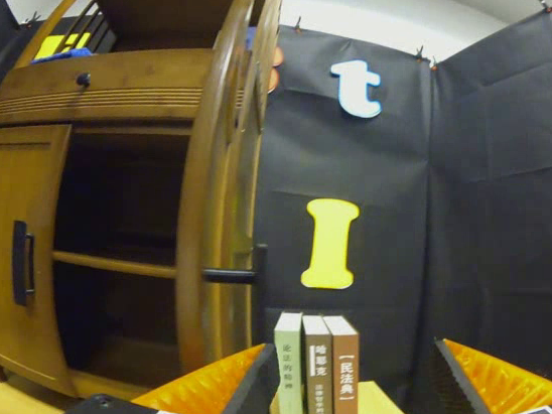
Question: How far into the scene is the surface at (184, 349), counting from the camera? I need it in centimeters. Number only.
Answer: 13.3

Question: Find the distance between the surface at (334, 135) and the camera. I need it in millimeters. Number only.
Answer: 1102

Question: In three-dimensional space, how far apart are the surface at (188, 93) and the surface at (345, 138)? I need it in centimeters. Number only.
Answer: 75.3

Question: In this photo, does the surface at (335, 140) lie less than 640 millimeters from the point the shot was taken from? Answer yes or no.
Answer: no

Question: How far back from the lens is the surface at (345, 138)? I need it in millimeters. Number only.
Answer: 1102

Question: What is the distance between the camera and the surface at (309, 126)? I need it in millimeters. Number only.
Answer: 1103

